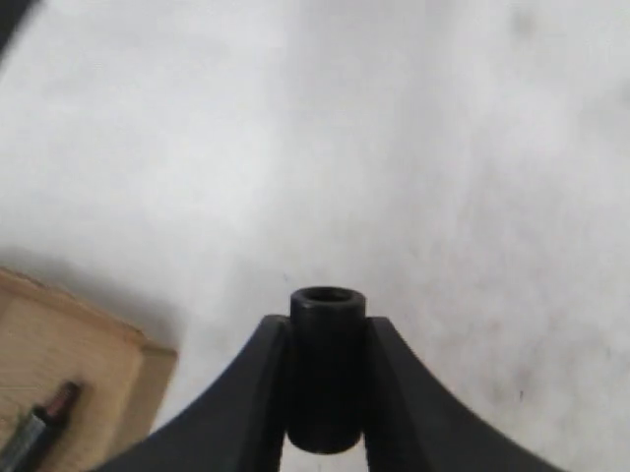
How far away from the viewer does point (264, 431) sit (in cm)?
7.7

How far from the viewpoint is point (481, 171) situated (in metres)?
0.269

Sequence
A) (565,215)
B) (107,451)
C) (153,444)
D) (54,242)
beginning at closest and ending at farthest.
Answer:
(153,444)
(107,451)
(565,215)
(54,242)

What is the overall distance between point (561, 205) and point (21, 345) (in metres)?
0.304

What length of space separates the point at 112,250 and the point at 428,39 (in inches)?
9.00

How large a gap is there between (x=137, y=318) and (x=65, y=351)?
4.2 cm

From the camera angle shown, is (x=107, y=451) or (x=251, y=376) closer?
(x=251, y=376)

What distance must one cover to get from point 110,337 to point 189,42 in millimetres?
194

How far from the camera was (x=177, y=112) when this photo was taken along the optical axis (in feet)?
1.021

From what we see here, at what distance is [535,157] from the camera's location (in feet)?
0.876

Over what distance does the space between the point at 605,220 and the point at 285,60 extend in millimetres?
205

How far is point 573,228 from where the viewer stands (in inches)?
9.93

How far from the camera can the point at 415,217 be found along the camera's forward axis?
26.7 cm

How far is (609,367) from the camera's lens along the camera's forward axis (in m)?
0.230

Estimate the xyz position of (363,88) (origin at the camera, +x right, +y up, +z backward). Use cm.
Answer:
(2.9, 7.7, -29.7)

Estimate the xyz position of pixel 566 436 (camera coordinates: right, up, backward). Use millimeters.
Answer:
(114, -101, -223)

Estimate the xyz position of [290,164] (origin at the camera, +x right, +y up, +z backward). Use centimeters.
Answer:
(-1.5, 3.0, -28.8)

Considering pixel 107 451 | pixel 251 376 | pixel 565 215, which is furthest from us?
pixel 565 215

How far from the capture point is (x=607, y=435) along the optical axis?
8.69 inches

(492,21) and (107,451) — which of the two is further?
(492,21)

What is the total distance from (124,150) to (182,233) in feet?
0.232

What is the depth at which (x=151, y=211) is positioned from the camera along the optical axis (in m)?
0.291
